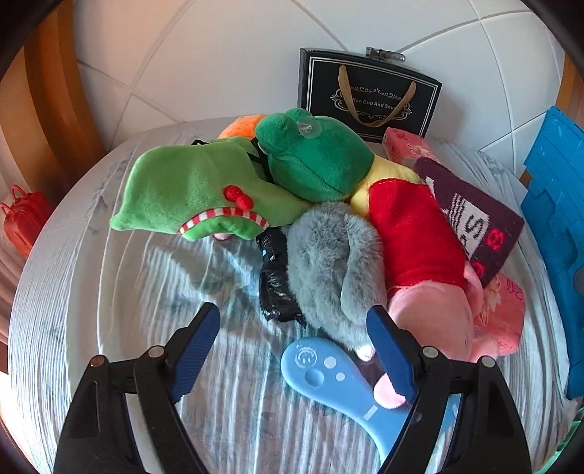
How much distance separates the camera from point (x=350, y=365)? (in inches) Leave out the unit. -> 7
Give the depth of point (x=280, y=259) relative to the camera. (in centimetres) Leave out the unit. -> 21
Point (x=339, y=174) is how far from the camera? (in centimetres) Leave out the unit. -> 20
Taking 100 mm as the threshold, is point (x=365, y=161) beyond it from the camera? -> Yes.
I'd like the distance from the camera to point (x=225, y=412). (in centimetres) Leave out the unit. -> 15
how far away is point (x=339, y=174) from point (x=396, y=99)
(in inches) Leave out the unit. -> 11
